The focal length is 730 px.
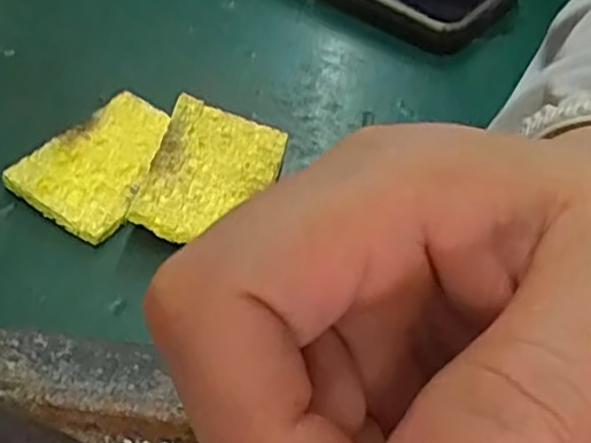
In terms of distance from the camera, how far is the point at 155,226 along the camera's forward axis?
0.683ft

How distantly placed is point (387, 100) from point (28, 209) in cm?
13.4

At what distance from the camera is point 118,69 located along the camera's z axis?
0.270 m

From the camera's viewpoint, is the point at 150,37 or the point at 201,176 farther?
the point at 150,37

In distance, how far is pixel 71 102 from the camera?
0.838 ft

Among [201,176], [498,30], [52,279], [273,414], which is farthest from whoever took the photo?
[498,30]

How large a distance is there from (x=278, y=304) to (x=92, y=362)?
0.093 m

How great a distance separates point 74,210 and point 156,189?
0.98 inches

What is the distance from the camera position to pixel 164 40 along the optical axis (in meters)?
0.286

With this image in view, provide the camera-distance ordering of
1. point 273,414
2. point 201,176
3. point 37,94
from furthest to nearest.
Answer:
1. point 37,94
2. point 201,176
3. point 273,414

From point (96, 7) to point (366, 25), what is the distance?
0.112 meters

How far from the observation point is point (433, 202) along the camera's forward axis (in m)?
0.108

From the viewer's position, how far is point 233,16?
30.5 cm

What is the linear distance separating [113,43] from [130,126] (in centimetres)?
6.0

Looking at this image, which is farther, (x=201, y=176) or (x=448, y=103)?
(x=448, y=103)

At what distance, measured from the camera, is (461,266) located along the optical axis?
0.112 meters

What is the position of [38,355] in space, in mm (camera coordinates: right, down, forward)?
(-61, 32, 174)

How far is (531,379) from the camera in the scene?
9.4cm

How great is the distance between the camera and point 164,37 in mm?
288

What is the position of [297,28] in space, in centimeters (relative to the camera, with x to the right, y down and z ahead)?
(0.1, -8.2, 30.8)

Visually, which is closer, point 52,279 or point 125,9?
point 52,279

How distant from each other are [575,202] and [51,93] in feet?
0.656

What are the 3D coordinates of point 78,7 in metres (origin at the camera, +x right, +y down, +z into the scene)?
(-0.089, -0.088, 0.299)
